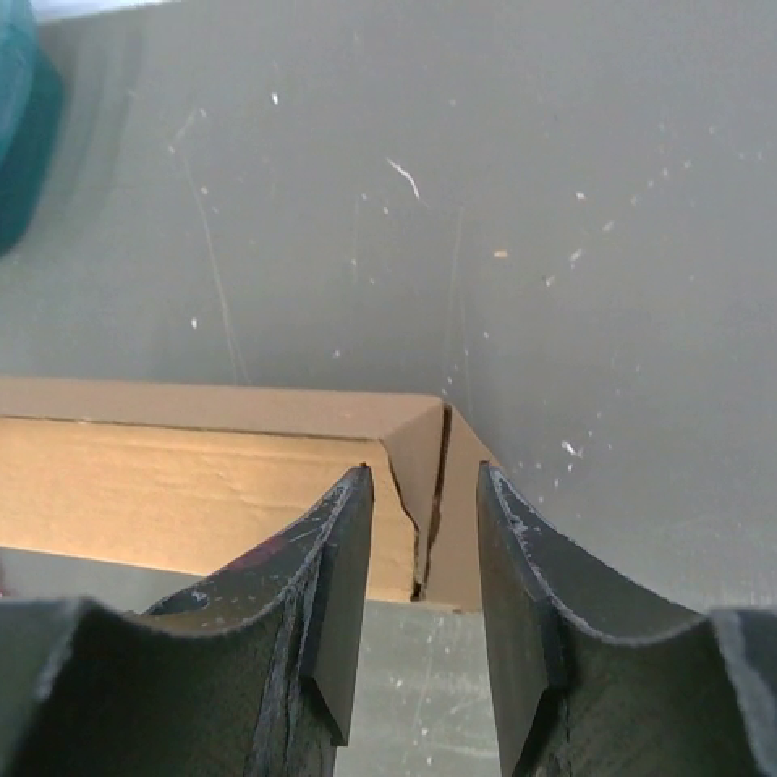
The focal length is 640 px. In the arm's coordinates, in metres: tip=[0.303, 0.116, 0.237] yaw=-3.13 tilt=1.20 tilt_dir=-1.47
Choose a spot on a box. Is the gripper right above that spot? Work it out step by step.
Box: pixel (157, 476)
Going straight down, the gripper lands at: (523, 552)
Gap right in the picture ≈ -0.098 m
Gap up in the picture ≈ 0.011 m
Picture right, in the arm's axes = (cos(yaw), sin(yaw)) = (cos(-3.13), sin(-3.13)) = (-1.000, -0.012)
Picture up, in the arm's axes = (-sin(yaw), cos(yaw)) = (0.012, -1.000)
Move = gap right × picture right + gap up × picture up = -0.098 × (-1.000, -0.012) + 0.011 × (0.012, -1.000) = (0.098, -0.010) m
Target = tip + move = (0.303, 0.116) + (0.098, -0.010) = (0.401, 0.106) m
Length of the move = √(0.098² + (-0.010)²) = 0.099 m
Lined up (within 0.02 m)? 0.099 ≥ 0.02, so no
